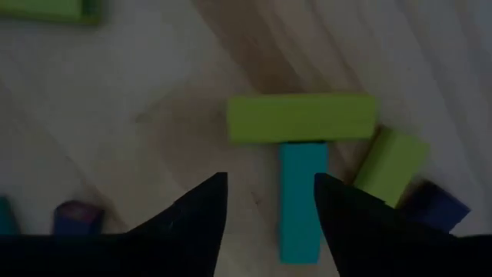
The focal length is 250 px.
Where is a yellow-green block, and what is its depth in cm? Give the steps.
Location: (301, 118)
Opposite edges: (227, 120), (377, 115)
Span in the image = √((377 − 227)² + (120 − 115)²) = 150 px
True span ≈ 7.6 cm
Depth = focal length × true span ÷ span in the image = 250 × 7.6 ÷ 150 = 12.7 cm
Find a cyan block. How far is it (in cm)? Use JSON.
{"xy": [301, 201], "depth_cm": 13.8}
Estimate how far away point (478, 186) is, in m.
0.151
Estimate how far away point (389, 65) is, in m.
0.134
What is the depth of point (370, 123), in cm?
12.7
